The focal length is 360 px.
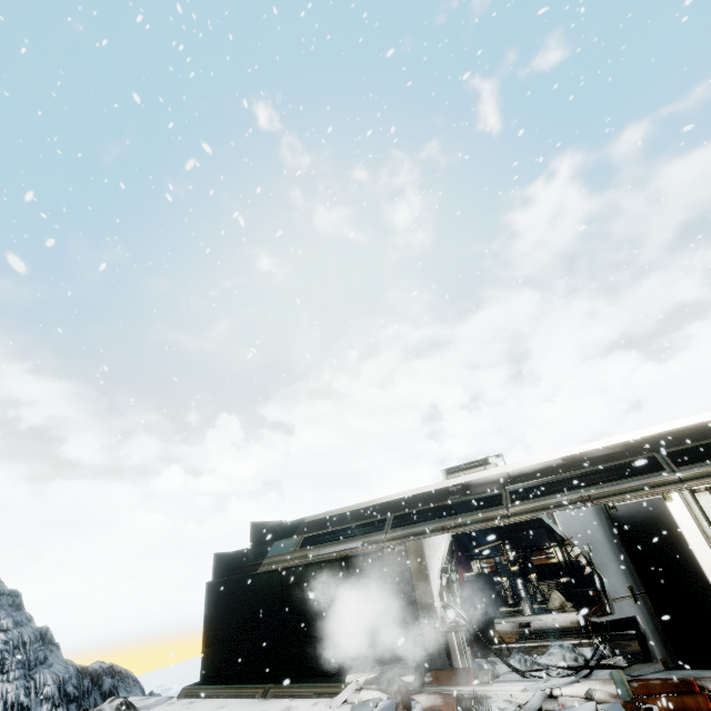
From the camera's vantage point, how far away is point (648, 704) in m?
5.76

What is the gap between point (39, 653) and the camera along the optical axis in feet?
35.9

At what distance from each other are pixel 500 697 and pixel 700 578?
14.3 ft

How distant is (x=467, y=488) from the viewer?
38.2 ft

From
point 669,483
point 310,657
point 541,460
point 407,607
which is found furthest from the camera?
point 541,460

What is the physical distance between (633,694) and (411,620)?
15.1 feet

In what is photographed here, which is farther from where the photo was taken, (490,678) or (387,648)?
(387,648)

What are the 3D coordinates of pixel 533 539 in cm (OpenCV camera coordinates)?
(751, 774, 1497)

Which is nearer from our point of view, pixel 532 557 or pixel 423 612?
pixel 423 612

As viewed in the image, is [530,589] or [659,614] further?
[530,589]

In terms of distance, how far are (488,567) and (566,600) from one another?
3132 mm

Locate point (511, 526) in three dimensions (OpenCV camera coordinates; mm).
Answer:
(6425, 7019, 14633)

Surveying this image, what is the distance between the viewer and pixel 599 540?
7266 mm

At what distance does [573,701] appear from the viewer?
18.9 feet

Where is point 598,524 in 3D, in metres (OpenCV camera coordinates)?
(5.07, 3.54, 7.43)

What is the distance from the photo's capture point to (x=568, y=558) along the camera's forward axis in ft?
46.5

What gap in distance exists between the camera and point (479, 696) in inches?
276

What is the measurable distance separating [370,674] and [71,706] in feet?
30.0

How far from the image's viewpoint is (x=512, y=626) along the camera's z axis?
1273 centimetres

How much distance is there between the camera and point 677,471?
768 centimetres

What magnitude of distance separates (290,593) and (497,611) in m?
9.32

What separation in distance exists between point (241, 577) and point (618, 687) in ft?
34.2

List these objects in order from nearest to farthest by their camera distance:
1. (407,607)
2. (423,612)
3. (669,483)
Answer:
(669,483)
(423,612)
(407,607)
